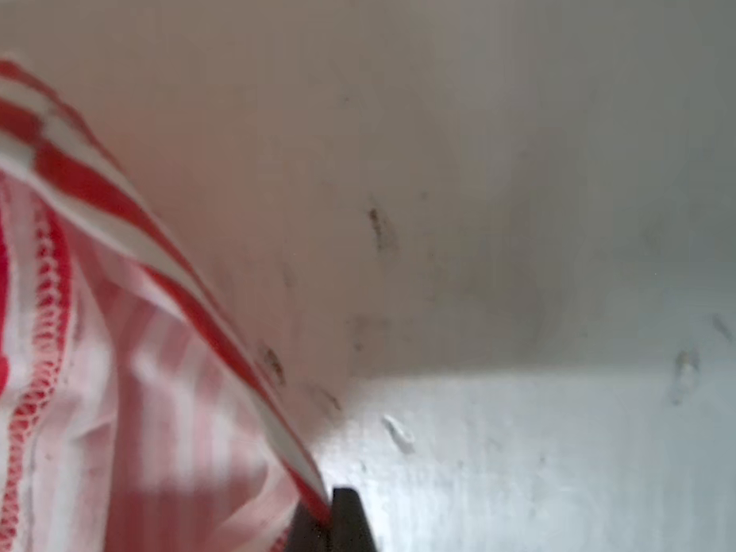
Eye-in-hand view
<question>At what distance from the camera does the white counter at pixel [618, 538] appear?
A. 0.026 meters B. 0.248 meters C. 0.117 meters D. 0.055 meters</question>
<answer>C</answer>
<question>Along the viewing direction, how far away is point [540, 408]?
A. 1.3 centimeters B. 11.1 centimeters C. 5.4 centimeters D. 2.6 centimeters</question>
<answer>B</answer>
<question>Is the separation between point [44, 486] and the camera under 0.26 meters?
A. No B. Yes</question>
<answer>B</answer>
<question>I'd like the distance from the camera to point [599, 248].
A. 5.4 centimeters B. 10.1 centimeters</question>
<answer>B</answer>
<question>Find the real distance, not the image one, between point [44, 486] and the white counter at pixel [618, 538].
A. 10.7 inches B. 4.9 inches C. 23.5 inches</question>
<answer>B</answer>
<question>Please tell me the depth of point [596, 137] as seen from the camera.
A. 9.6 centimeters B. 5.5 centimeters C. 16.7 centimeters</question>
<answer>A</answer>
